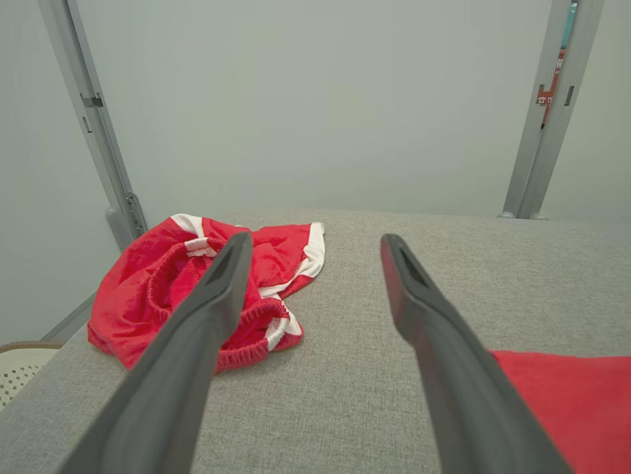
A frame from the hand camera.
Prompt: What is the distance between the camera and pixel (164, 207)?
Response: about 89.8 cm

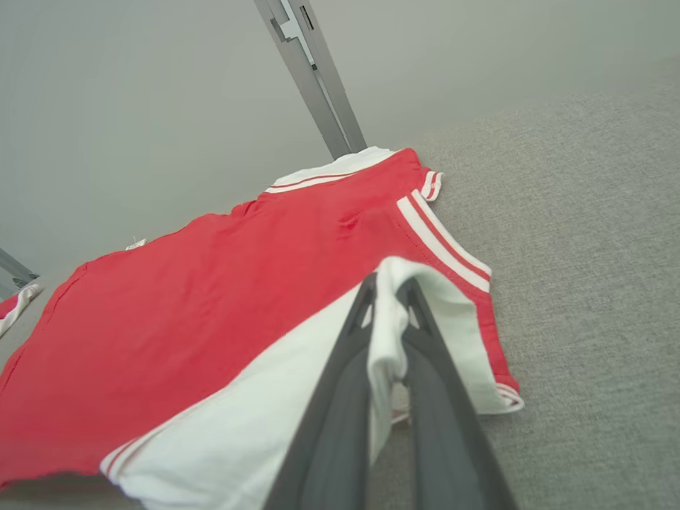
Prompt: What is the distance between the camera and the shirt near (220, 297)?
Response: about 27.2 cm

